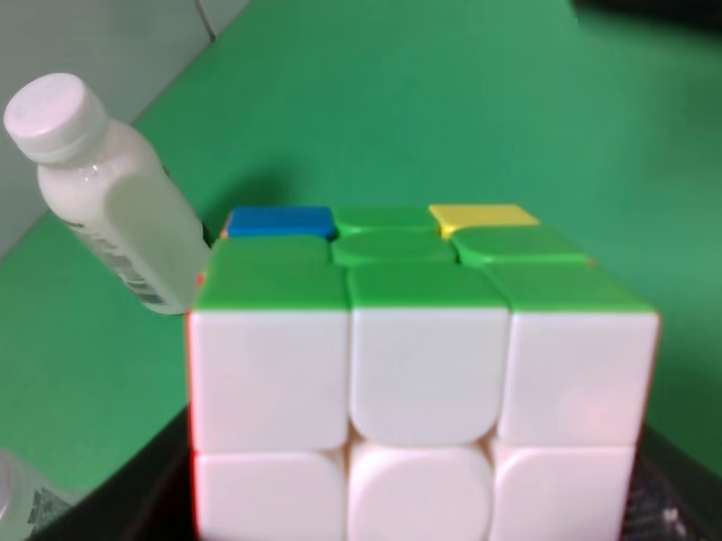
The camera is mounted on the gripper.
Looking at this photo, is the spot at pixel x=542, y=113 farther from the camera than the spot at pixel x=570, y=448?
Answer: Yes
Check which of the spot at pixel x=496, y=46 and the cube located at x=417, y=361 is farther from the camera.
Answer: spot at pixel x=496, y=46
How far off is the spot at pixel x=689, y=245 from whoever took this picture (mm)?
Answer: 374
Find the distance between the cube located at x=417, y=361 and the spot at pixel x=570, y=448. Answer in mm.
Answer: 23
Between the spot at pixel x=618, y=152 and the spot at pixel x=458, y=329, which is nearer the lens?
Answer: spot at pixel x=458, y=329
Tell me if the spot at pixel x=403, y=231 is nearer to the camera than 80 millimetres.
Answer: No
